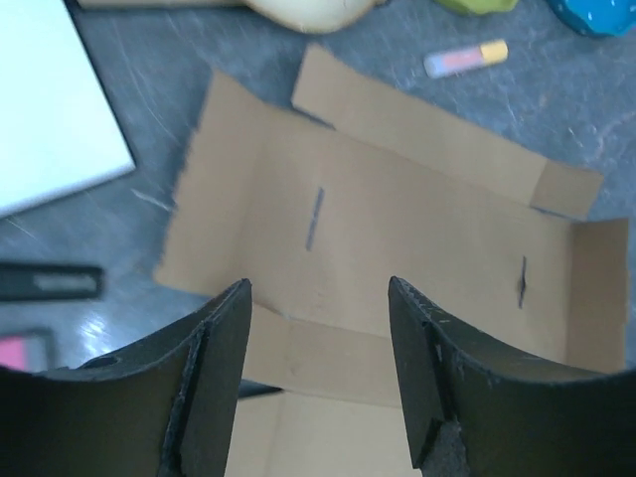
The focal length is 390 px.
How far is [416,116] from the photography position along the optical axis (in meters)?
0.410

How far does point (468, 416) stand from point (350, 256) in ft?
0.964

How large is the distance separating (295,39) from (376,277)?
239 mm

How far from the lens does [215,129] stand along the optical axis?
30.8cm

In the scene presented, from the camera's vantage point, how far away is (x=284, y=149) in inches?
13.83

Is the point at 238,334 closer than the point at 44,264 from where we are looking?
Yes

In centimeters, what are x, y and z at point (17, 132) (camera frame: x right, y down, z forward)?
(-21.0, -7.4, 26.4)

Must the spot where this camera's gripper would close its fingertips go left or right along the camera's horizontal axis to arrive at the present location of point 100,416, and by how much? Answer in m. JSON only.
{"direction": "left", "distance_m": 0.028}

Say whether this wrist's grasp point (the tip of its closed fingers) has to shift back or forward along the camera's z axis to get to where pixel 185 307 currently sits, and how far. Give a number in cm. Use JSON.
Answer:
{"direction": "forward", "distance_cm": 15.6}

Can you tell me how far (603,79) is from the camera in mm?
538

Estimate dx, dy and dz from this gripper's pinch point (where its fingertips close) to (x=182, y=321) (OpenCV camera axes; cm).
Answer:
(-3.5, 0.3, -4.7)

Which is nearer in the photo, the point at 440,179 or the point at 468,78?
the point at 440,179

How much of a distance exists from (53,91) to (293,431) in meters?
0.317

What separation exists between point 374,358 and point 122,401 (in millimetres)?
321

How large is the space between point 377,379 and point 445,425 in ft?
0.944

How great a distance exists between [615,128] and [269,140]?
1.625ft

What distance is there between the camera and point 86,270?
0.275m

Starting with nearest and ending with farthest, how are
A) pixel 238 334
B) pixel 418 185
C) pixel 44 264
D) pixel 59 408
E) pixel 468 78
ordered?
pixel 59 408, pixel 238 334, pixel 44 264, pixel 418 185, pixel 468 78

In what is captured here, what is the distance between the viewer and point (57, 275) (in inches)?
10.45

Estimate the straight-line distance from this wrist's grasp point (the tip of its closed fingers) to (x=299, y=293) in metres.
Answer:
0.193

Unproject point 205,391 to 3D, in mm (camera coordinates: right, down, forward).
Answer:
(-28, 36, 93)

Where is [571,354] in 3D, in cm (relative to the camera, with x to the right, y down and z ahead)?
(28.0, 12.9, 43.4)

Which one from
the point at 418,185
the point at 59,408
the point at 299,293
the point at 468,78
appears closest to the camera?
the point at 59,408

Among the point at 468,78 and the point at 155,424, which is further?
the point at 468,78

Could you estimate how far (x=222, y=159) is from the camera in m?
0.316

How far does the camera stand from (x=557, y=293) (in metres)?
0.449

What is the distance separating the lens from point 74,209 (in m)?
0.285
